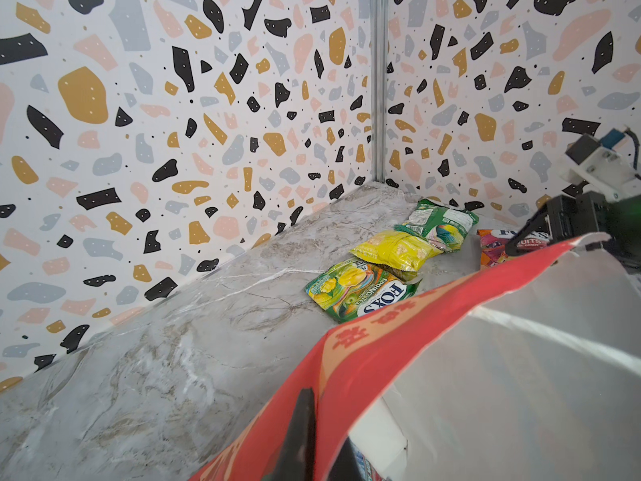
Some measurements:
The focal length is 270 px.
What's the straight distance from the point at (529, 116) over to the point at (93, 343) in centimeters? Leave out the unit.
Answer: 89.1
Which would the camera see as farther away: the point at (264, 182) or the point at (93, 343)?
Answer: point at (264, 182)
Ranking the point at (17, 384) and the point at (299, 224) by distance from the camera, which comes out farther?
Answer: point at (299, 224)
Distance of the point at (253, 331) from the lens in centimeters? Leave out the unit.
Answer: 43.1
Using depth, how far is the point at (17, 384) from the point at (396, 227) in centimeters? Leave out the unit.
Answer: 69.3
